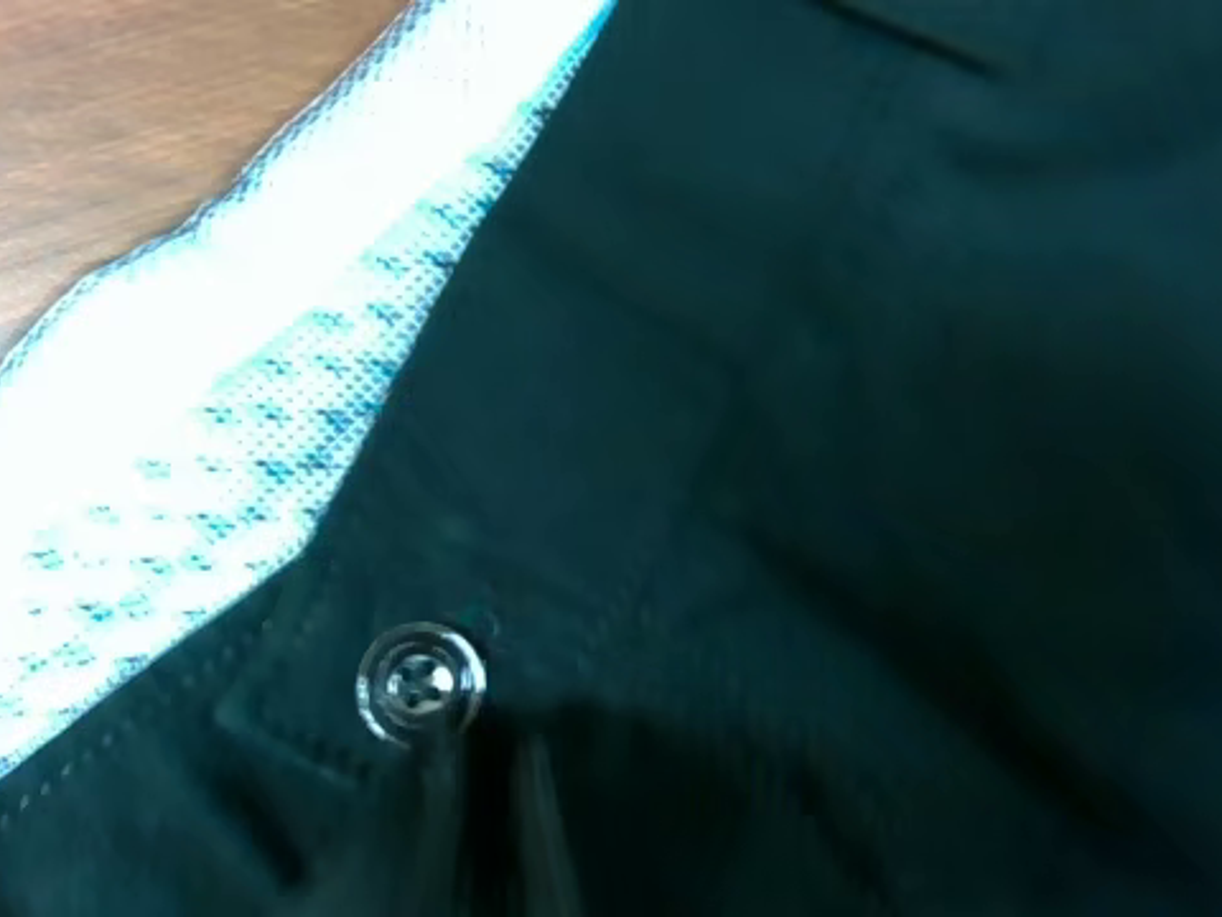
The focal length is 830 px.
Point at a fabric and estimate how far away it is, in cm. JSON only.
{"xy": [70, 520], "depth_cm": 11.0}
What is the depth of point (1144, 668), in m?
0.12
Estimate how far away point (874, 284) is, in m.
0.13
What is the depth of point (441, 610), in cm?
11.4
